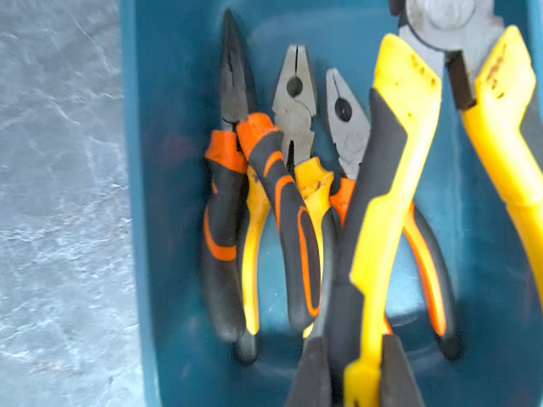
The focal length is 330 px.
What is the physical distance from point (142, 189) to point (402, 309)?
5.82 inches

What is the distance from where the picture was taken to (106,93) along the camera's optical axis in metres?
0.214

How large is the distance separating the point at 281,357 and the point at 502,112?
174 mm

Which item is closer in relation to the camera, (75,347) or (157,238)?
(157,238)

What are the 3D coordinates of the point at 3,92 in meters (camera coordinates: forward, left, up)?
(0.226, 0.152, 0.063)

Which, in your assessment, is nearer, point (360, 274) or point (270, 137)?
point (360, 274)

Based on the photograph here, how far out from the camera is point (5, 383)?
0.241 m

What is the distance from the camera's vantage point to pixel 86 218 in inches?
8.77

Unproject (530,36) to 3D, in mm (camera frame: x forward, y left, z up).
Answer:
(104, -100, 61)

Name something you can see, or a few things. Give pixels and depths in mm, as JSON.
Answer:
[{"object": "grey metal nose", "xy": [442, 5], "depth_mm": 68}]

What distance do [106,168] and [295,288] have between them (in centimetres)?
13.9

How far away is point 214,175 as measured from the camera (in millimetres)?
173

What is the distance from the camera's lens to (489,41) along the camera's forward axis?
0.066 meters

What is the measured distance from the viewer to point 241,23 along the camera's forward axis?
0.189 meters

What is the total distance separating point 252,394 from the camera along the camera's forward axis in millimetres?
186

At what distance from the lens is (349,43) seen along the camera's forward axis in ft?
0.584

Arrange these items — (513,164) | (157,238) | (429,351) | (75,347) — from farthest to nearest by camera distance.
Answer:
(75,347) > (429,351) > (157,238) > (513,164)

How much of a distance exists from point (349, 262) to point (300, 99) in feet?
0.401
